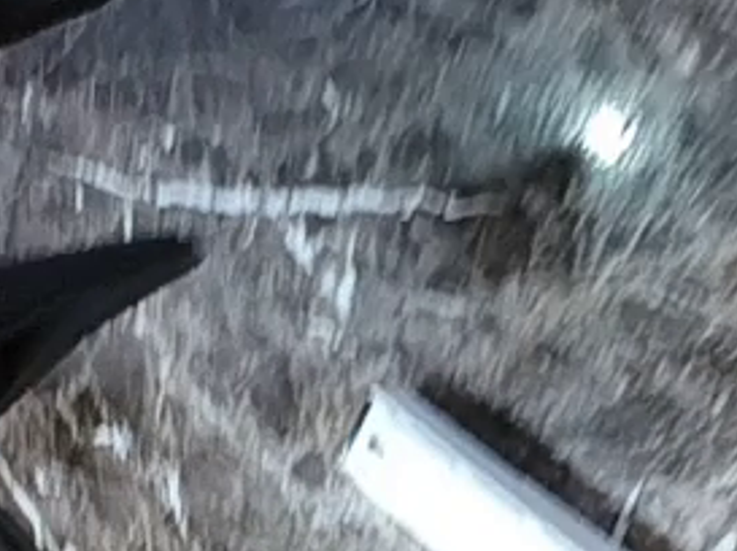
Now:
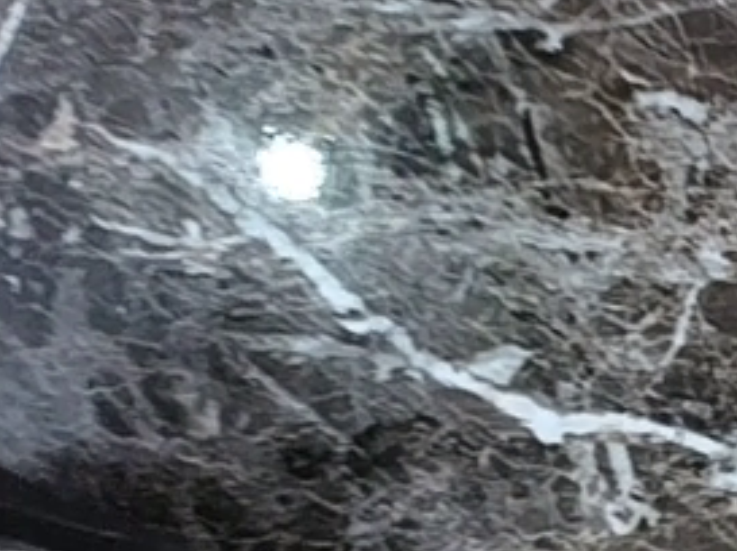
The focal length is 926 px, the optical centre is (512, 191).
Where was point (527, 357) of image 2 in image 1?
out of view
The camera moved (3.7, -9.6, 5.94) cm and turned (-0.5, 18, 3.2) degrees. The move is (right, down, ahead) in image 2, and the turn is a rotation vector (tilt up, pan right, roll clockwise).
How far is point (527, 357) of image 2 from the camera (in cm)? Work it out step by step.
Same point in image 1: out of view, so can't triangulate
Depth by eye ≈ 19.9 cm
